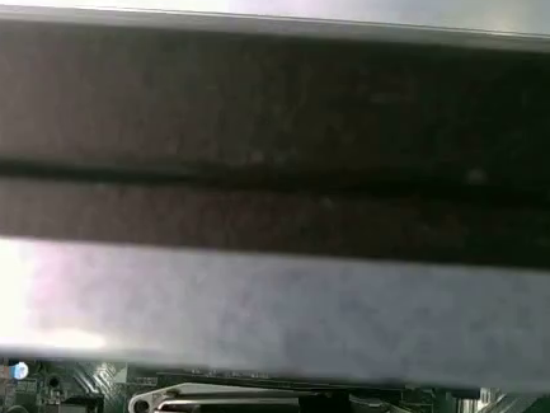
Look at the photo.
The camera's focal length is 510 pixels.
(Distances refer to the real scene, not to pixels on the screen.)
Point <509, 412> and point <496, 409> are 0.5 cm apart.
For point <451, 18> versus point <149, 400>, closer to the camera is point <149, 400>.
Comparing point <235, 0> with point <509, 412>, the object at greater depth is point <235, 0>.
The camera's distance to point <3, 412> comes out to 17.8 cm.
